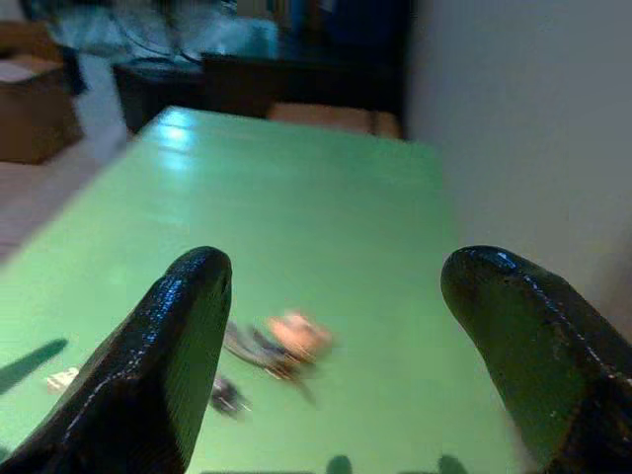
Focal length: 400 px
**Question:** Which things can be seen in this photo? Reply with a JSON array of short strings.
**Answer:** ["two dark gripper fingers", "green tabletop", "small blurry orange object", "small dark objects", "small pale object", "cardboard box", "plain grey wall"]

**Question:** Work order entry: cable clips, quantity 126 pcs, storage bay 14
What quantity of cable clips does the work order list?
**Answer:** 126 pcs

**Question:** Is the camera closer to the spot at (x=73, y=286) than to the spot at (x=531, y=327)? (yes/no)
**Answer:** No.

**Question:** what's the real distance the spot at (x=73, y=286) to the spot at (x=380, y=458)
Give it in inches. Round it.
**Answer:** 11 inches.

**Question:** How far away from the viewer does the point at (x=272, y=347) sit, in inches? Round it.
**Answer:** 12 inches.

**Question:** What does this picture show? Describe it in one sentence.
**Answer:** Two shiny dark gripper fingers reach over a green surface with a few small blurry items on it, beside a plain grey wall and with a cluttered room behind.

